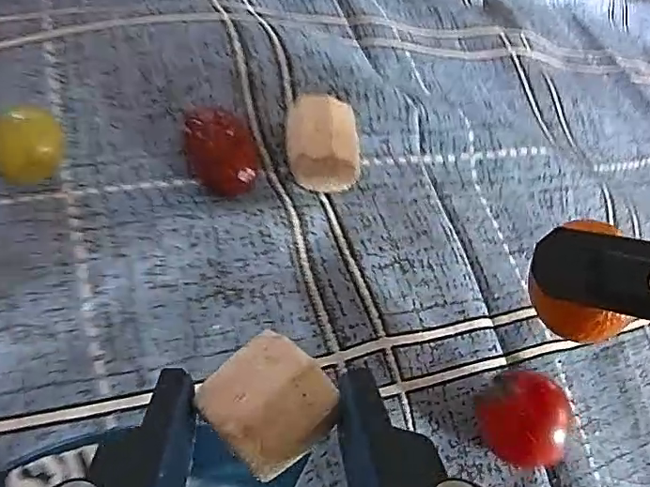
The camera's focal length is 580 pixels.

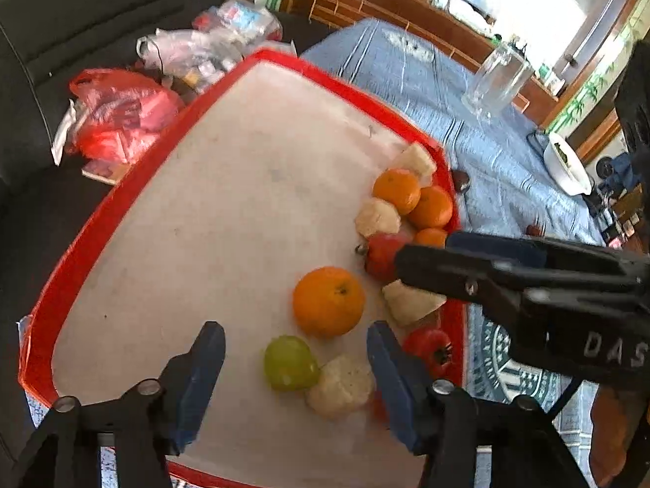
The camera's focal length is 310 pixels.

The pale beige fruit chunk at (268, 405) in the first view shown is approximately 24 millimetres in width.
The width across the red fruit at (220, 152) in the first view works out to 24 millimetres.
